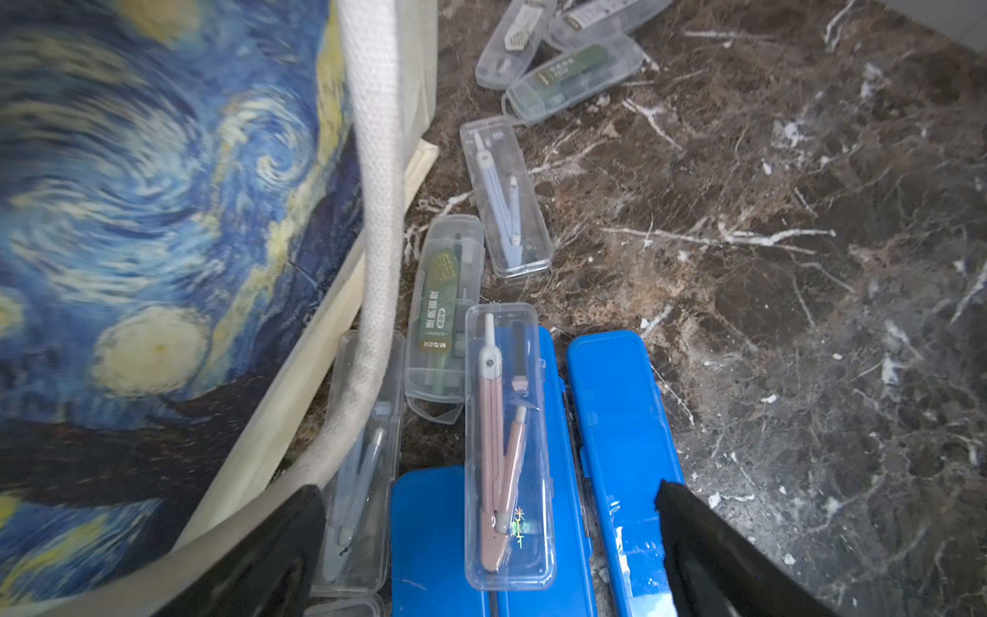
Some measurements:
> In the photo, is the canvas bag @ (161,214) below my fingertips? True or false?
False.
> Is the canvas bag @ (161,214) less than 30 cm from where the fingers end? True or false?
True.
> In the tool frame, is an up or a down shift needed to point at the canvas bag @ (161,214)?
Up.
